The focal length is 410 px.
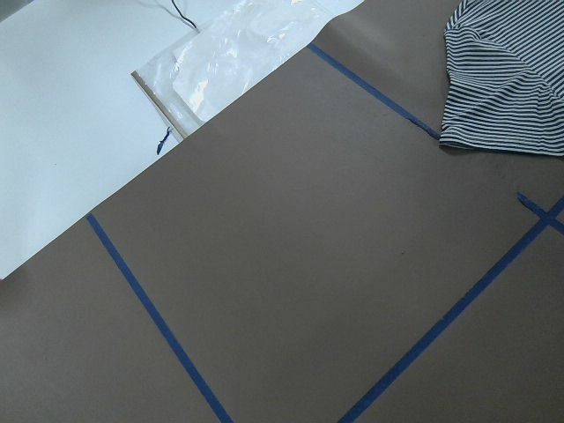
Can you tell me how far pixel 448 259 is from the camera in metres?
0.455

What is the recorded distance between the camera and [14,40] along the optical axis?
0.904 meters

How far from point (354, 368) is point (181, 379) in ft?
0.617

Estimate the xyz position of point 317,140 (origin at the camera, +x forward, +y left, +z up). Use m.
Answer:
(0.550, -0.047, 0.098)

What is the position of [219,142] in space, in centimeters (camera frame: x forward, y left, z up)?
(57.4, 8.8, 10.0)

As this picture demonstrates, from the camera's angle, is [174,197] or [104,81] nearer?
[174,197]

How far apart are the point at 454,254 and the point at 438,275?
3.1cm

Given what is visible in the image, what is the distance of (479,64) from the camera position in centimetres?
55.5

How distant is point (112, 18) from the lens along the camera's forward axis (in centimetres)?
88.3

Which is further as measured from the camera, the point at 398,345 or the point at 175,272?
the point at 175,272

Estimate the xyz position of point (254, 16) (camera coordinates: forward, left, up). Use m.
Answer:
(0.818, 0.056, 0.395)

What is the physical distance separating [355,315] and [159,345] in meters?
0.225

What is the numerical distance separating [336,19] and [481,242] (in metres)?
0.399

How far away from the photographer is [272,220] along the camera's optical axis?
1.673 feet

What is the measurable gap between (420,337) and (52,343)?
424mm

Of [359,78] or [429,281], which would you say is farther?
[359,78]

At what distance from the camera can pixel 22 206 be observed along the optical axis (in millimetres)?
714

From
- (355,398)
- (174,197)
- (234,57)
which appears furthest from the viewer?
(234,57)

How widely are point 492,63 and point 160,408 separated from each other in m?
0.595

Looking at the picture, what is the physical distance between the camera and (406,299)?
44.5cm

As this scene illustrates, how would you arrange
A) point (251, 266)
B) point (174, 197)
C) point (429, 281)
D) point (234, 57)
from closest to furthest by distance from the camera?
1. point (429, 281)
2. point (251, 266)
3. point (174, 197)
4. point (234, 57)

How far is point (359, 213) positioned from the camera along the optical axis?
49.6 centimetres

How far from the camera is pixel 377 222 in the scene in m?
0.487
